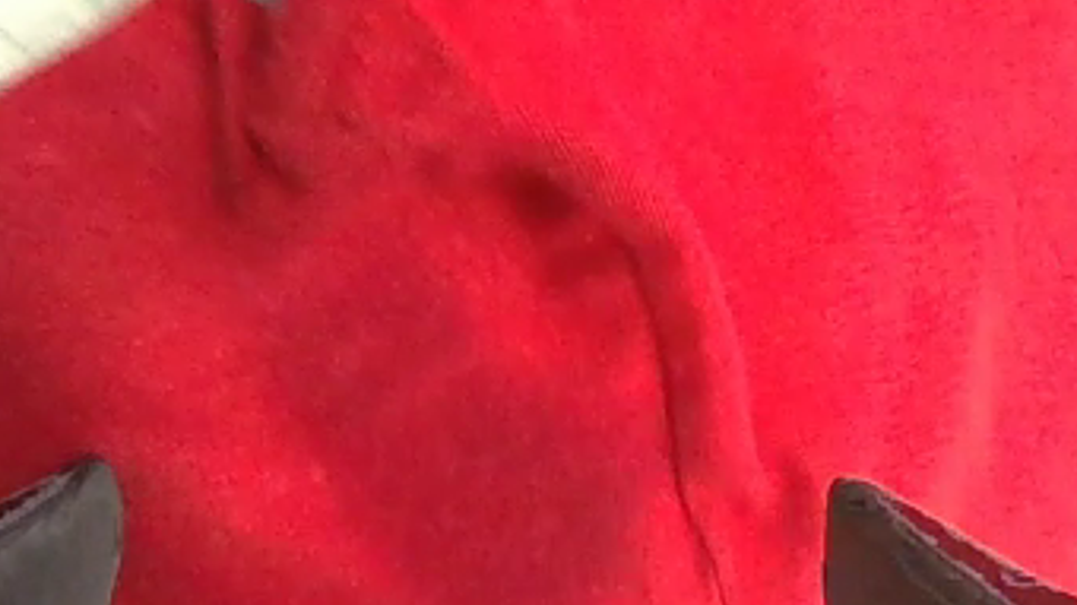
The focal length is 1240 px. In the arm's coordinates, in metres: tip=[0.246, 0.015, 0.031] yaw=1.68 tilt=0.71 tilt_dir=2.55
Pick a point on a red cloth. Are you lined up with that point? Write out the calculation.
Red cloth: at (929, 42)
Going straight down, the gripper lands at: (387, 432)
Gap right in the picture ≈ 0.089 m
Gap up in the picture ≈ 0.048 m
Picture right, in the arm's axes = (cos(yaw), sin(yaw)) = (cos(1.68), sin(1.68)) = (-0.109, 0.994)
Picture up, in the arm's axes = (-sin(yaw), cos(yaw)) = (-0.994, -0.109)
Move = gap right × picture right + gap up × picture up = 0.089 × (-0.109, 0.994) + 0.048 × (-0.994, -0.109) = (-0.057, 0.083) m
Goal = tip + move = (0.246, 0.015) + (-0.057, 0.083) = (0.189, 0.098) m
Distance to move = √((-0.057)² + 0.083²) = 0.101 m
Lined up (within 0.02 m)? 0.101 ≥ 0.02, so no
